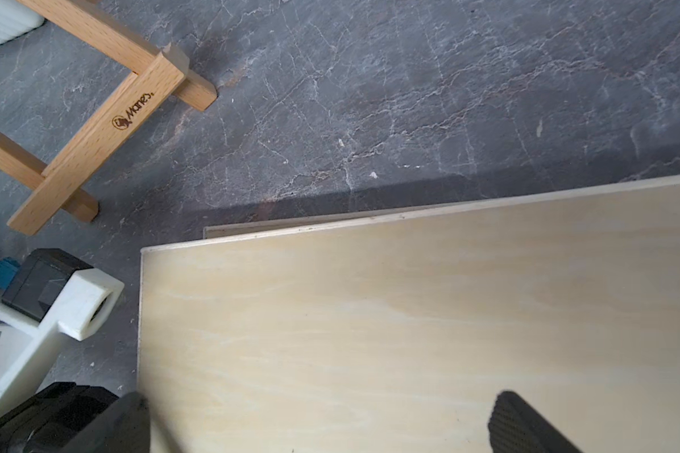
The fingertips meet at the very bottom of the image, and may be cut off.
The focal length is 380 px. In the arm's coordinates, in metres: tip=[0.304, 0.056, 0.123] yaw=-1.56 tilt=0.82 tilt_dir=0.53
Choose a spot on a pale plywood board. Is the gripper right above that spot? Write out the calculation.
Pale plywood board: at (670, 309)
Spot straight below the gripper: (424, 366)
Offset right in the image: about 0.095 m
Offset up in the image: about 0.025 m
Image right, in the arm's axes = (cos(yaw), sin(yaw)) = (cos(-1.56), sin(-1.56)) = (0.011, -1.000)
Image up, in the arm's axes = (-sin(yaw), cos(yaw)) = (1.000, 0.011)
Move = offset right * image right + offset up * image up = 0.095 * (0.011, -1.000) + 0.025 * (1.000, 0.011) = (0.026, -0.095) m
Target = tip + move = (0.304, 0.056) + (0.026, -0.095) = (0.330, -0.039) m
Length of the move = sqrt(0.026^2 + (-0.095)^2) = 0.098 m
Lined up (within 0.02 m)? 0.098 >= 0.02, so no
